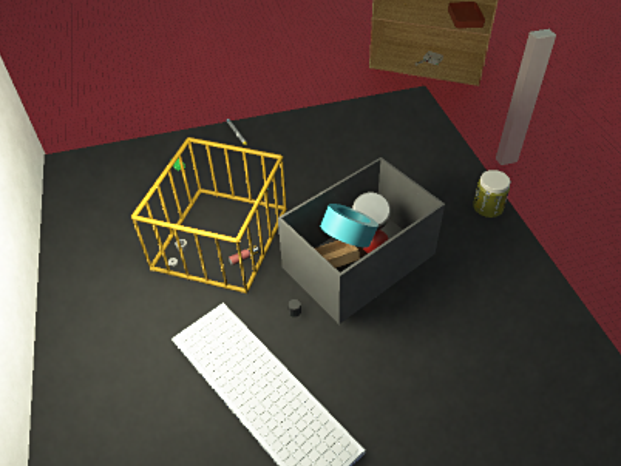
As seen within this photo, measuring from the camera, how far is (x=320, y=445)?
3.536 ft

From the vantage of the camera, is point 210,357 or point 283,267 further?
point 283,267

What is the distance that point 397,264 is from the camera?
4.200 feet

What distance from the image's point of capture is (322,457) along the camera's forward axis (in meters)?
1.07

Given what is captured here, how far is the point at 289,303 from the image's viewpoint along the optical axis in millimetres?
1266

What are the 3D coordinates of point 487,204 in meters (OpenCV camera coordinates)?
(0.433, -0.069, 1.420)

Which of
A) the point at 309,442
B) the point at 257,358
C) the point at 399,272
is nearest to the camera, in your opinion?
the point at 309,442

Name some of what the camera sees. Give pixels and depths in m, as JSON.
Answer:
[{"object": "jar", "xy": [492, 193], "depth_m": 1.394}, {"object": "keyboard", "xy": [269, 403], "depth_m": 1.133}, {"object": "tray", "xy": [339, 253], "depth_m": 1.352}]

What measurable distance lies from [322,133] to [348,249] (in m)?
0.46

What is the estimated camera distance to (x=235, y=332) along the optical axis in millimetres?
1239

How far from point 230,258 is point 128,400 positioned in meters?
0.37

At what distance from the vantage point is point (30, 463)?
3.578ft

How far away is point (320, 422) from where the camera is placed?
1.11 meters

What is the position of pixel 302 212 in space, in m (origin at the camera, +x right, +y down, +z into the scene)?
(-0.018, -0.045, 1.277)

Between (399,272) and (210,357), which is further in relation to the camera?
(399,272)

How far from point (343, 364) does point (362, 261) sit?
216 millimetres

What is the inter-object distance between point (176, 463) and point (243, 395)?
0.16m

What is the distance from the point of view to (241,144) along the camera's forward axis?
1.67 metres
